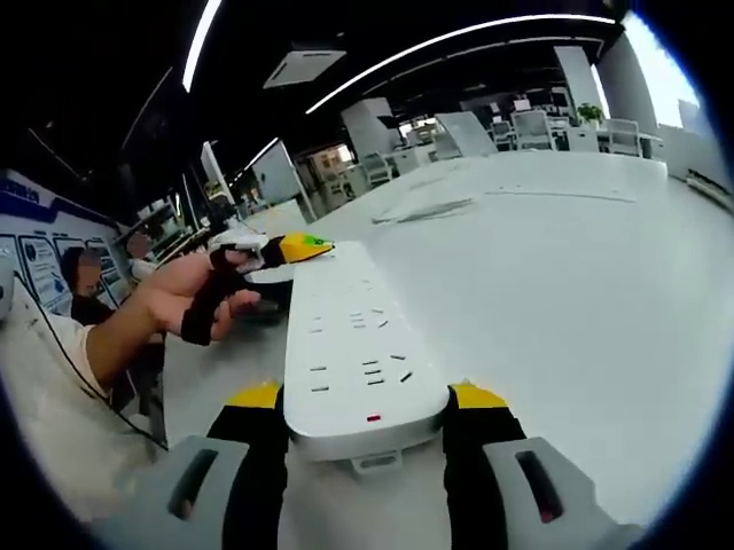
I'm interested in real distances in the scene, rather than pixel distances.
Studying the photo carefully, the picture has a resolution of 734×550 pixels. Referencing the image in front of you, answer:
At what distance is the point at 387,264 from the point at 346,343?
6.80 inches

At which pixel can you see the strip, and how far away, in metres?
(361,351), 0.118 metres

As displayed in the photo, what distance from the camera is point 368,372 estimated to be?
10.5 cm

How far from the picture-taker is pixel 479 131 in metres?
1.195

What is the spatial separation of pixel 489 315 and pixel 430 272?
88 mm

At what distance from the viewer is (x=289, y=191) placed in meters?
2.384

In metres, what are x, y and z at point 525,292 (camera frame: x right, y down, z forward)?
(0.125, 0.011, 0.160)

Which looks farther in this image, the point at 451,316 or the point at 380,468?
the point at 451,316

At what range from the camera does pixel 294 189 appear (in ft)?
7.542

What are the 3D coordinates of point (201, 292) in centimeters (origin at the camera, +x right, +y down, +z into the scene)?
(-17.3, 1.5, 21.2)

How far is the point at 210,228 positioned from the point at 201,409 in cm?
94.9

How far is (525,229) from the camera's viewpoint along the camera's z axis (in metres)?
0.238

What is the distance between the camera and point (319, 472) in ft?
0.323

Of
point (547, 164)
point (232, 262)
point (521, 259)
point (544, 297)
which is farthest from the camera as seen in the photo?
point (547, 164)

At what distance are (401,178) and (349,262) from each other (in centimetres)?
72.2

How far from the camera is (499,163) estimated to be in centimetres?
61.4

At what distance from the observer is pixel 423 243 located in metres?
0.300

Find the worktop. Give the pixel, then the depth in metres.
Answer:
(574, 264), 0.157 metres

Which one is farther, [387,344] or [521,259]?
[521,259]
